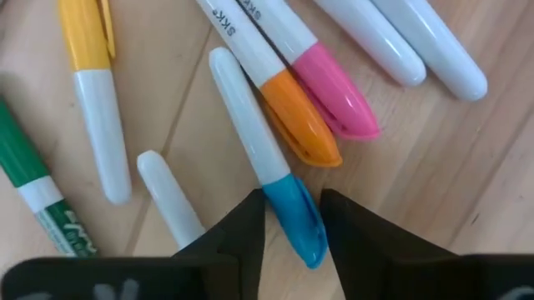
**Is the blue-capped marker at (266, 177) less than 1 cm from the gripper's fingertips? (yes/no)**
no

